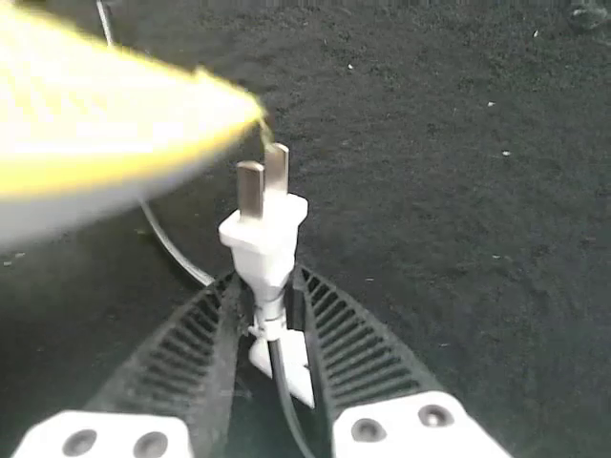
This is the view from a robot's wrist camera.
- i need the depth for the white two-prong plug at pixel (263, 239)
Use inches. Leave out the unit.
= 4.0
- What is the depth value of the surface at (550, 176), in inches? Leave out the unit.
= 7.2
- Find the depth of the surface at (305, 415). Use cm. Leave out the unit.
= 15.0
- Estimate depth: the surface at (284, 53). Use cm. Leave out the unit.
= 17.5
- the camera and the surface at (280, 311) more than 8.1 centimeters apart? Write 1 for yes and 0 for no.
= 1
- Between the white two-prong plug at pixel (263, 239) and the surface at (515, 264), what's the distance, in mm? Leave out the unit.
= 119
